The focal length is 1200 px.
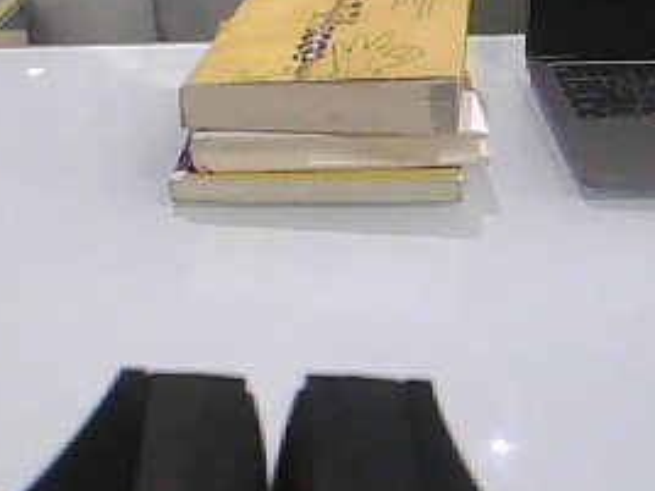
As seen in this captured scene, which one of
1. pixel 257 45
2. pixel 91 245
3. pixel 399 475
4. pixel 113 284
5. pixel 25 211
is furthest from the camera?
pixel 257 45

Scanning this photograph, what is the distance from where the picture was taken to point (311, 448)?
0.331ft

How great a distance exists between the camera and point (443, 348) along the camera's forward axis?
1.624ft

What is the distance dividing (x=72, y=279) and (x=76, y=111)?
24.0 cm

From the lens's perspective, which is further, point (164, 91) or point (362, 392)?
point (164, 91)

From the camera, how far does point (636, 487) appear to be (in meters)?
0.413

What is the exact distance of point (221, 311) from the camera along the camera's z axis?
0.528m

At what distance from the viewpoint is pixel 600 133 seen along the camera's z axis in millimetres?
685

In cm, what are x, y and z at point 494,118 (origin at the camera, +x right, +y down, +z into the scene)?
(10.2, -7.8, 73.7)

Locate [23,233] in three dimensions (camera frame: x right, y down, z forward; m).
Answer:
(-0.155, -0.006, 0.605)

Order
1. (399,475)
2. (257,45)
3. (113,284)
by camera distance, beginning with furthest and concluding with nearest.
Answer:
(257,45), (113,284), (399,475)

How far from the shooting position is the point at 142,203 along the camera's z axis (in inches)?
24.91

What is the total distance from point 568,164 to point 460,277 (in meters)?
0.135

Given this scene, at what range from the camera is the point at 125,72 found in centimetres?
83.9

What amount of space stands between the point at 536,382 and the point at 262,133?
0.720ft

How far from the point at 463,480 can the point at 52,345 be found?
1.391 ft

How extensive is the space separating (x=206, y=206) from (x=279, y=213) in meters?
0.041

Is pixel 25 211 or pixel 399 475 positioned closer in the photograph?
pixel 399 475

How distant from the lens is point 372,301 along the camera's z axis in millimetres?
532

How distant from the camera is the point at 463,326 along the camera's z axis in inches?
20.11

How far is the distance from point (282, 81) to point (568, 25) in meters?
0.273

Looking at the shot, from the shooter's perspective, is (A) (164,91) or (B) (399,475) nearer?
(B) (399,475)

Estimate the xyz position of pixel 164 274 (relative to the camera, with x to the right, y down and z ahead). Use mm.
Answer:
(-76, 14, 560)
